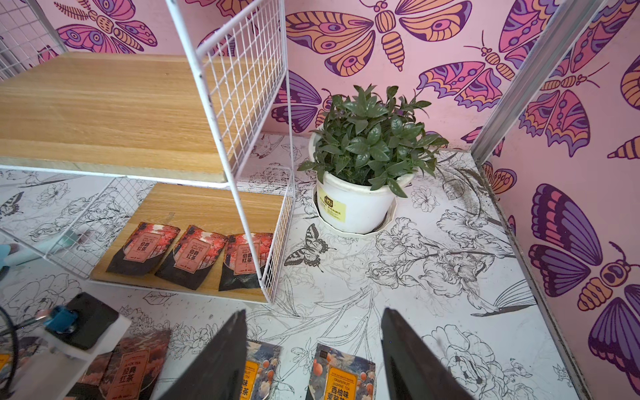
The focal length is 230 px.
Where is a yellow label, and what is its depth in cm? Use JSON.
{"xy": [341, 381], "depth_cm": 28.6}
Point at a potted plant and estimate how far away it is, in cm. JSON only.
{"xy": [370, 142], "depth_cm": 26.4}
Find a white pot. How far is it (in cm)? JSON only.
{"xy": [352, 206], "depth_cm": 33.8}
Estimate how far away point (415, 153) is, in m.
0.29
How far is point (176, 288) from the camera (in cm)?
35.3
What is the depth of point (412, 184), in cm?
49.5
